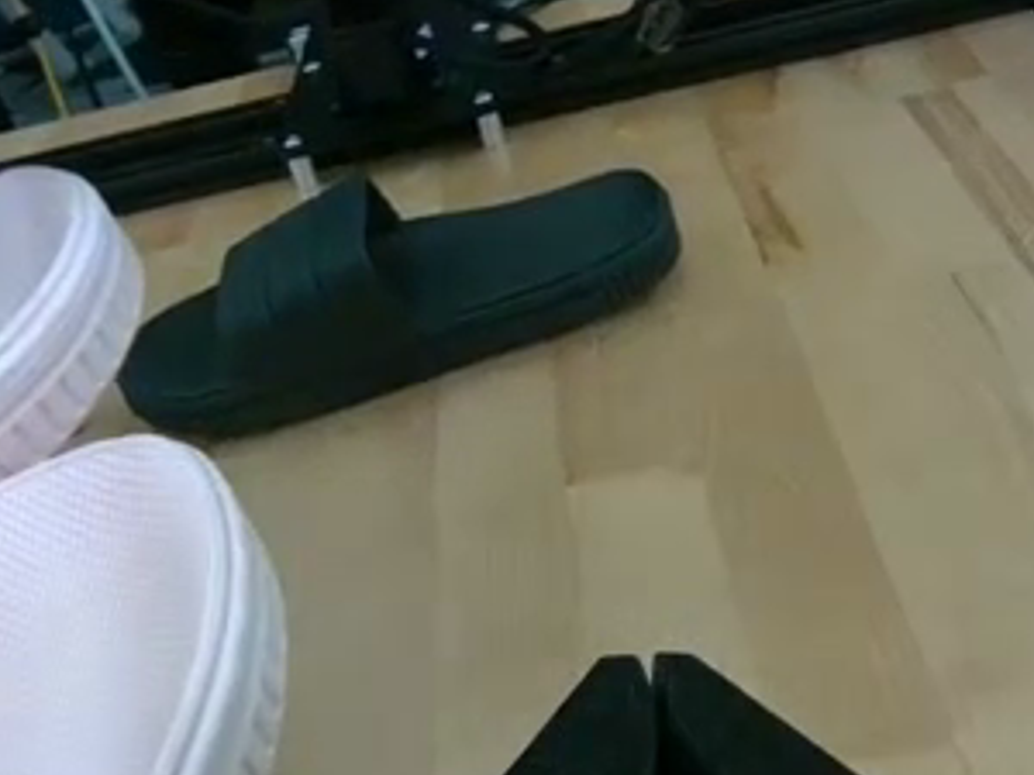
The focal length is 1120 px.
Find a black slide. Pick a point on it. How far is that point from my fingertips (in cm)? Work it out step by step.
Where the fingertips would meet: pixel (651, 713), depth ≈ 11.0 cm
Black slide: pixel (367, 301), depth ≈ 42.8 cm
Forward = object depth − fingertip depth = 42.8 − 11.0 = 31.8 cm
Right of the fingertips ≈ -7.9 cm
Down from the fingertips ≈ -10.2 cm
Distance = √(forward² + right² + down²) = √(31.8² + (-7.9)² + (-10.2)²) = 34.3 cm
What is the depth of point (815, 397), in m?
0.403
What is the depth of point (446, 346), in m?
0.448
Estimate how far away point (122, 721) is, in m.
0.134
